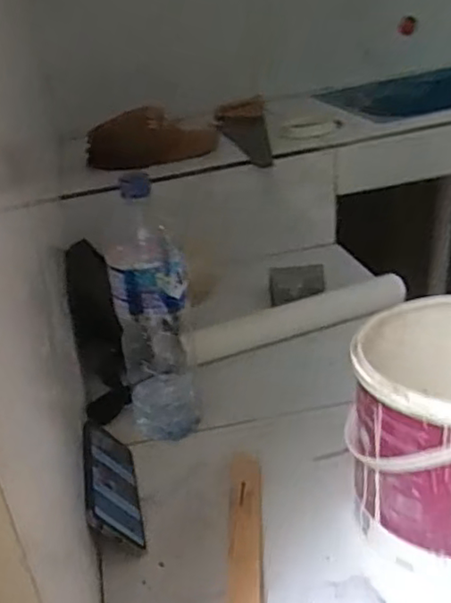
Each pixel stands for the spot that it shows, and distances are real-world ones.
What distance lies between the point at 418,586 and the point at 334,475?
15.7cm

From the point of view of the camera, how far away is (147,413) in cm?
74.5

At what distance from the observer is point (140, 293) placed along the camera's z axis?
65.5 cm

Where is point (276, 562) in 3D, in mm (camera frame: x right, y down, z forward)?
(45, 247, 579)

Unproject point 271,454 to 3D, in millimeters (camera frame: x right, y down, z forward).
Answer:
(49, 181, 724)

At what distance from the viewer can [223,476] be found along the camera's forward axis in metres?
0.684

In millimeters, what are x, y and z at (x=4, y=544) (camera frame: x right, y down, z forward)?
(-110, 121, 284)

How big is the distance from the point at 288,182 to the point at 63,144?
2.403 ft

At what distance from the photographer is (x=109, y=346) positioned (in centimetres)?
86.9

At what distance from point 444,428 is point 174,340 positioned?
30.4 cm

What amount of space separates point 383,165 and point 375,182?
0.112 feet

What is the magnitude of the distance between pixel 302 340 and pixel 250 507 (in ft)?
1.237

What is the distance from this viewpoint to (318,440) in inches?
28.81

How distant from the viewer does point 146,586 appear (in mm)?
554

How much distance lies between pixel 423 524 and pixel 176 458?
292 millimetres

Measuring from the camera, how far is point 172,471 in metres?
0.696

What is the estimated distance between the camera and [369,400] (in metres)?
0.525

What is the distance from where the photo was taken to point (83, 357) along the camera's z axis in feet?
2.856
